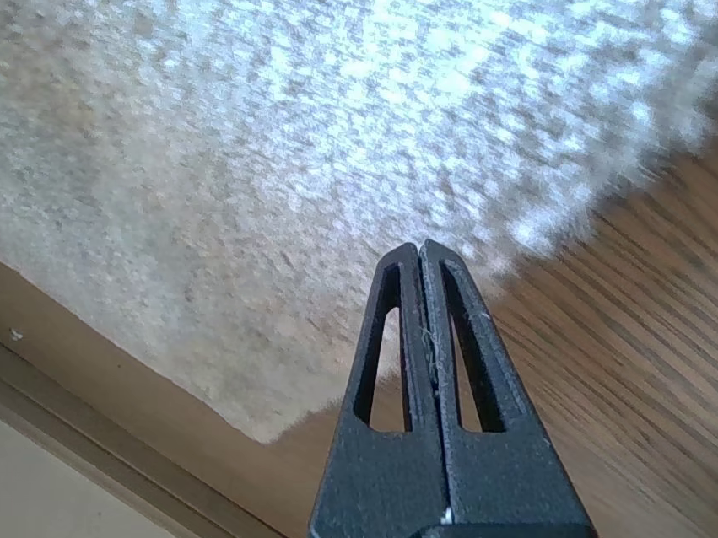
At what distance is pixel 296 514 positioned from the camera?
1.858 ft

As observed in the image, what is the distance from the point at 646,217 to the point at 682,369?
52 millimetres

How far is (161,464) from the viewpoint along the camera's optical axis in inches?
24.60

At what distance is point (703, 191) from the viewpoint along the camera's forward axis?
104mm

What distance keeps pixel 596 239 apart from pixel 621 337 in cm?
3.5

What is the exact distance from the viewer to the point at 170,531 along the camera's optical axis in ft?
2.02

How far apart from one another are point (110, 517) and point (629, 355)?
2.140 ft

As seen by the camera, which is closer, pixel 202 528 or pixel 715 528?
pixel 715 528

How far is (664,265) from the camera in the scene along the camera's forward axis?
0.396ft

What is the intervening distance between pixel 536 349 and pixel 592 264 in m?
0.04

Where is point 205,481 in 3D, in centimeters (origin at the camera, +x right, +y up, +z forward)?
(-17.3, -24.1, 61.5)

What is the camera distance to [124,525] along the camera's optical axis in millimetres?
627

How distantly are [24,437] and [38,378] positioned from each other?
0.08m

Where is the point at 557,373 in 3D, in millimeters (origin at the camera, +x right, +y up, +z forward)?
(63, -33, 168)

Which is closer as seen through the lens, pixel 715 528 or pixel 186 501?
pixel 715 528

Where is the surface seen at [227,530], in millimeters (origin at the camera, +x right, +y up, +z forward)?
(-151, -302, 623)

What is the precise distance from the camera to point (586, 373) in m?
0.16

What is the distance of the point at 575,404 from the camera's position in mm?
175

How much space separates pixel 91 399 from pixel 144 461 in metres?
0.09

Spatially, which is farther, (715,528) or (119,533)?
(119,533)

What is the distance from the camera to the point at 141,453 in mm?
625
